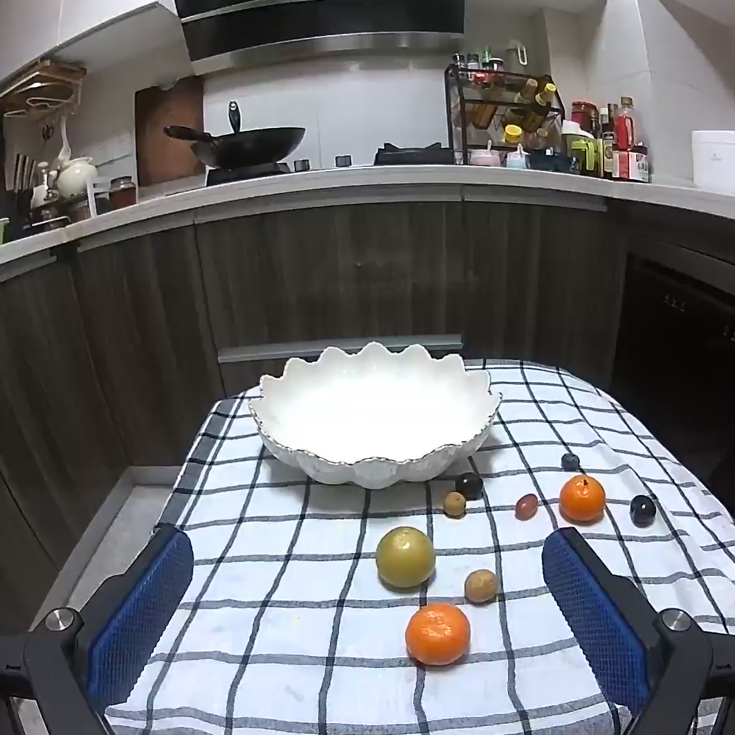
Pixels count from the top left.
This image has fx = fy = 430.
Grasp planning: width of the yellow-green round fruit at 405,551? Close to 0.045 metres.
I want the one farther from the camera, the wok or the yellow-green round fruit at 405,551. The wok is further.
Which object, the white scalloped bowl or the checked cloth, has more distance to the camera? The white scalloped bowl is the more distant one.
